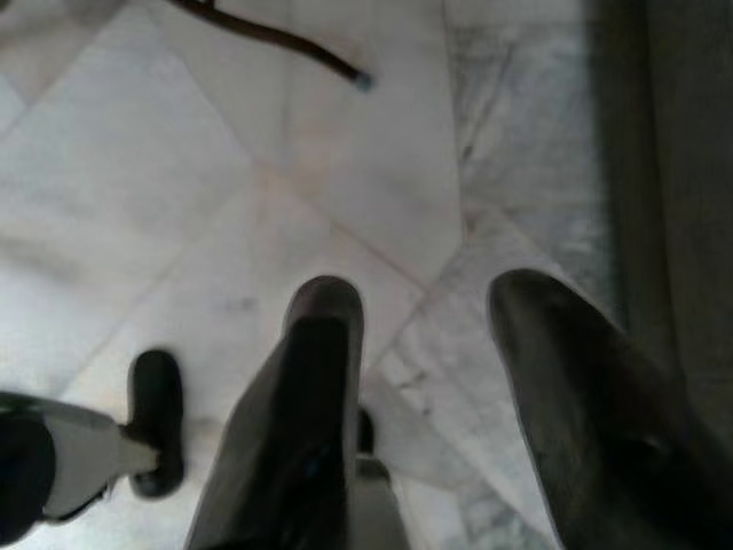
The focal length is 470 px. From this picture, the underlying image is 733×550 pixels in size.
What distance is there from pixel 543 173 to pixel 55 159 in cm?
71.5

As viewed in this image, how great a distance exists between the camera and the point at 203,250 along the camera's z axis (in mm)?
656

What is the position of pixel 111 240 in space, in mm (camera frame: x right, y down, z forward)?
(-369, -42, 656)

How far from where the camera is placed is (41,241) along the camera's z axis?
655 mm

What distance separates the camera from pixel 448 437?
0.64m

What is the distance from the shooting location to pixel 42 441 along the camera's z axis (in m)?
0.33

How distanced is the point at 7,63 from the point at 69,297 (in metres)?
0.36

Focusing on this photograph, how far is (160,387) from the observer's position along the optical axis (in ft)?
2.02

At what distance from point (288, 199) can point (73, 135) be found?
330 millimetres

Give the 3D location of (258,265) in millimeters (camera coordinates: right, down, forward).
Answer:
(-158, -6, 656)

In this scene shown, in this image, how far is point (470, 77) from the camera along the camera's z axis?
69.6 cm

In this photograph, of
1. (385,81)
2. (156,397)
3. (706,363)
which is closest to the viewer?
(706,363)

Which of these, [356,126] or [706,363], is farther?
[356,126]

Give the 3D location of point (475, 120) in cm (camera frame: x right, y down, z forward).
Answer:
(15.8, -22.1, 68.9)

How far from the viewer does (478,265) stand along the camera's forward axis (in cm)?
66.6

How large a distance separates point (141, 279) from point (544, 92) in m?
0.65

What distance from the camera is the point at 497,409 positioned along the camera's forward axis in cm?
64.5

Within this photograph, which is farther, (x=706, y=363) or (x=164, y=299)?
(x=164, y=299)

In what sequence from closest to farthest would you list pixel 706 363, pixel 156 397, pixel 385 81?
pixel 706 363
pixel 156 397
pixel 385 81

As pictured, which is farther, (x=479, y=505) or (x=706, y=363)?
(x=479, y=505)

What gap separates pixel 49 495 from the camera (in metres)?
0.33

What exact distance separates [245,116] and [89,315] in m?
0.36

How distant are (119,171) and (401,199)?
0.41 metres
